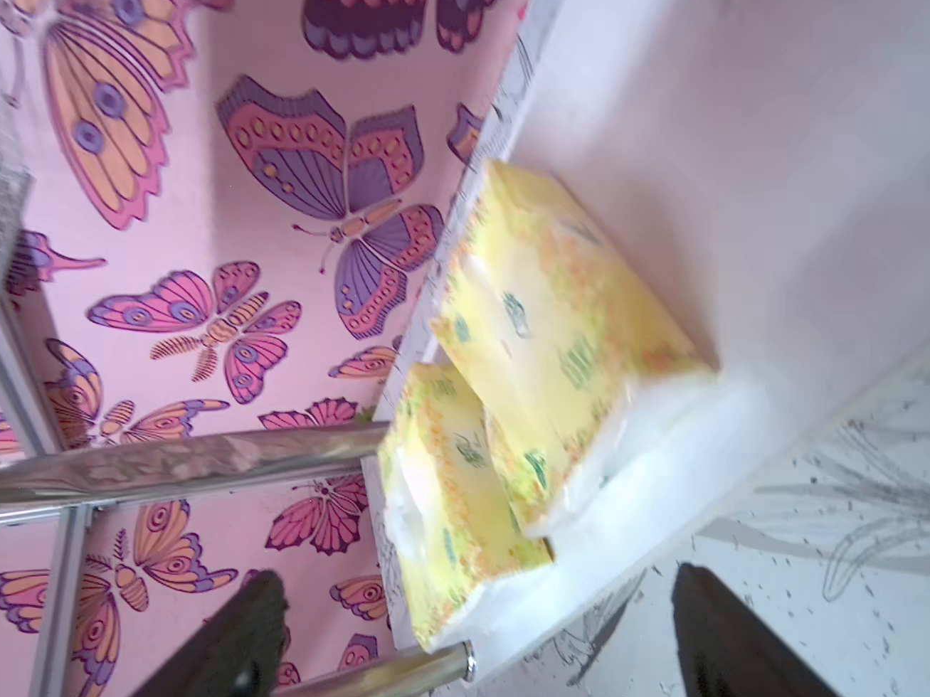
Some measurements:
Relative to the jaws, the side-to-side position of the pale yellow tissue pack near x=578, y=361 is 0.034 metres to the right.
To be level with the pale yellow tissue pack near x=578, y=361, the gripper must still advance 0.085 metres.
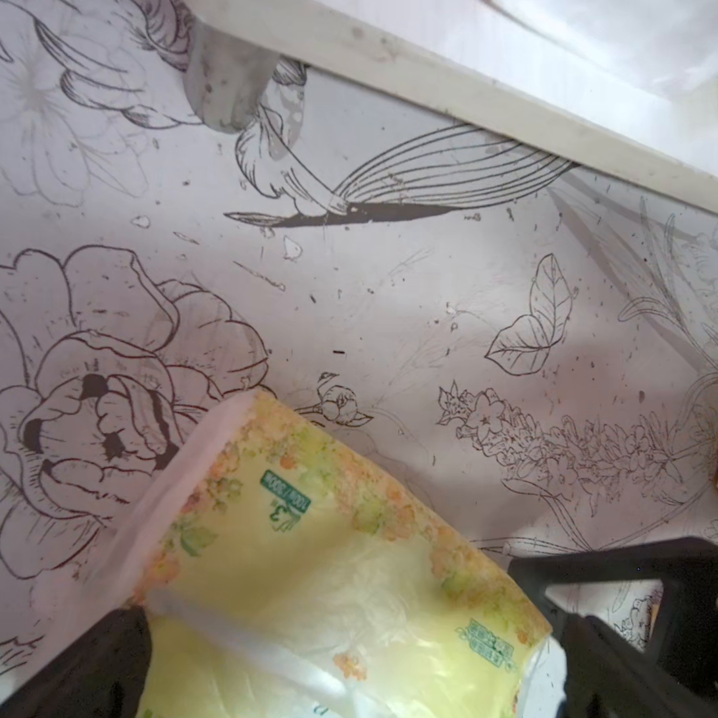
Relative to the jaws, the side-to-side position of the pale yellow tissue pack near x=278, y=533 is 0.019 metres to the left.
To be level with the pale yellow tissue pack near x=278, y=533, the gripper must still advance 0.017 metres.
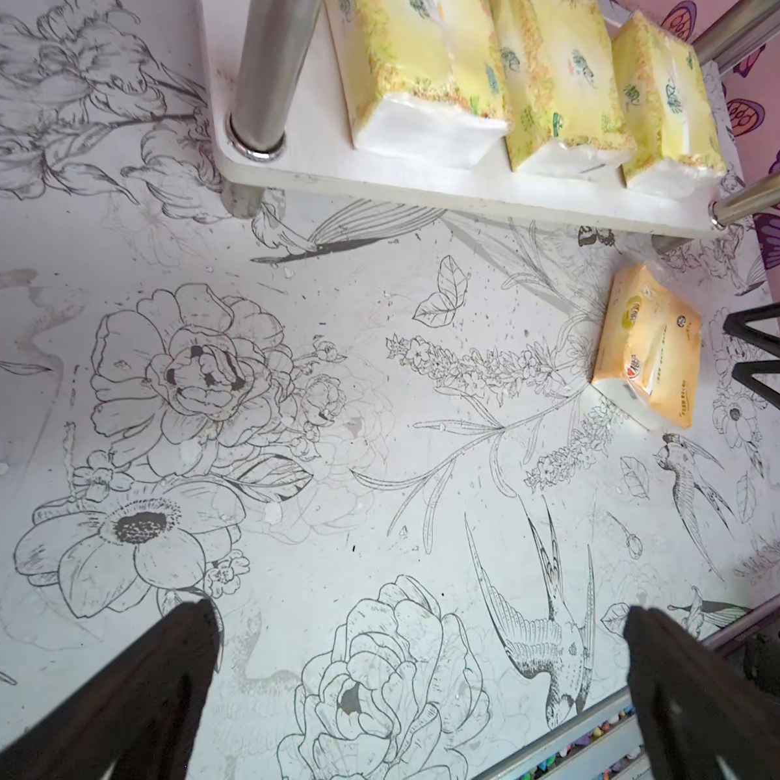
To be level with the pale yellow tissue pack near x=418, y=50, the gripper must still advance 0.211 metres.
